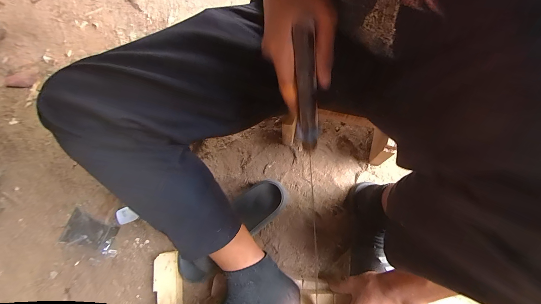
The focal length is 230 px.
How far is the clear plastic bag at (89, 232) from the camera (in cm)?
51.3
